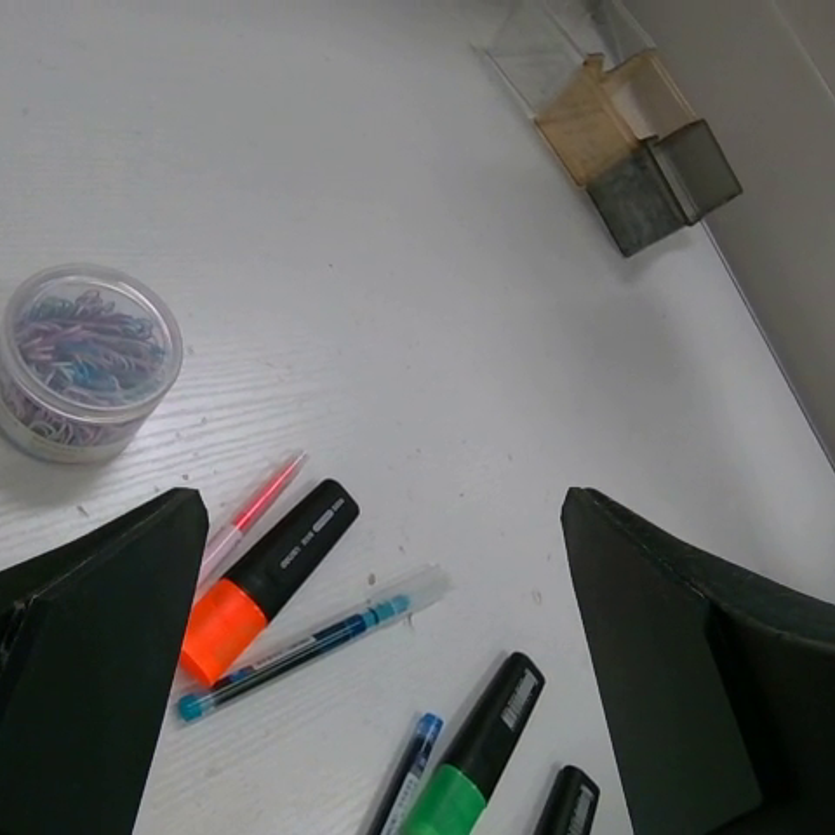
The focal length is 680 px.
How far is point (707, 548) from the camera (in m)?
0.489
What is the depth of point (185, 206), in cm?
34.0
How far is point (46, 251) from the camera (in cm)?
28.9
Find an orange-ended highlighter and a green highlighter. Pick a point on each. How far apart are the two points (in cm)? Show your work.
Orange-ended highlighter: at (261, 581), depth ~ 26.9 cm
Green highlighter: at (460, 790), depth ~ 28.5 cm
Difference across the image ~ 12.2 cm
Depth difference = 28.5 - 26.9 = 1.6 cm
Total distance = sqrt(difference across the image**2 + depth difference**2) = sqrt(12.2**2 + 1.6**2) = 12.3 cm
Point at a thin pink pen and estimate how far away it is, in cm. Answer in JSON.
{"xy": [223, 540], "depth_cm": 27.3}
